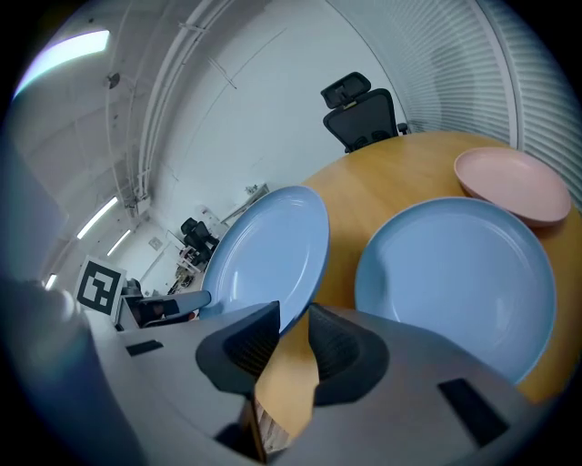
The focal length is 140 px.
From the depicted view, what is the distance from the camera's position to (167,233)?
381.0 centimetres

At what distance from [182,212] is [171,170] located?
1247 millimetres

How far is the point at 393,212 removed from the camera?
23.6cm

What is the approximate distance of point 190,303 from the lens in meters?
0.156

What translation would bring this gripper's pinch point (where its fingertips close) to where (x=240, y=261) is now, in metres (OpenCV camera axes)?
(-0.079, -0.008, 0.111)

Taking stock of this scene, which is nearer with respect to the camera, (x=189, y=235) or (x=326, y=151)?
(x=326, y=151)

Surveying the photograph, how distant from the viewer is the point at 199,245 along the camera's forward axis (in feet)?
7.613

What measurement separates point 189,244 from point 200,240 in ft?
0.778

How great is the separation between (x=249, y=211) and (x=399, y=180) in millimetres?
369

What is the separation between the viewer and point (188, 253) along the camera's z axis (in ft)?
10.707

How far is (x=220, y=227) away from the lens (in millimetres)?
2966

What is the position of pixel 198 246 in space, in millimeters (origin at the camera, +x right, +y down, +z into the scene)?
(-1789, 219, 2316)

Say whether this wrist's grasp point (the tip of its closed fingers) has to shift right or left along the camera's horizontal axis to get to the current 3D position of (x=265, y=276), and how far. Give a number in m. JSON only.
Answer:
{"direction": "left", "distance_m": 0.027}

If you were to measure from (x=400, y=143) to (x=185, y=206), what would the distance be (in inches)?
161.53

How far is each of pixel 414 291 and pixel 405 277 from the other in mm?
23

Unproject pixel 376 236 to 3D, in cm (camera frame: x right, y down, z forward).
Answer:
(12.2, 0.2, 18.3)

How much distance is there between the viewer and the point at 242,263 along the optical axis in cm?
21.3

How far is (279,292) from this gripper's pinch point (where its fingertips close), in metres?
0.043

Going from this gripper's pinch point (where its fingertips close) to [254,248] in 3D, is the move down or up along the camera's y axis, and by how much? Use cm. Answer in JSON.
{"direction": "up", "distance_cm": 3.2}

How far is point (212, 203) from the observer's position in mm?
2640

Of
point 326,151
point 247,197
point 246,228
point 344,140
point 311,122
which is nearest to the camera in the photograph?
point 246,228

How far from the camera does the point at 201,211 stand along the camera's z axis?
2.917 m

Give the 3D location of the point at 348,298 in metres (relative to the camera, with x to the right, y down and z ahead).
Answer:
(0.080, 0.090, 0.178)

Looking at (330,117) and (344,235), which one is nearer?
(344,235)

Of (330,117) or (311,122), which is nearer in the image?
(330,117)

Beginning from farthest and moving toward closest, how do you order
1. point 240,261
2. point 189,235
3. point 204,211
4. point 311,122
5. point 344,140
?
point 204,211, point 189,235, point 311,122, point 344,140, point 240,261

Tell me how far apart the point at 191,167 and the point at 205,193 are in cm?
60.5
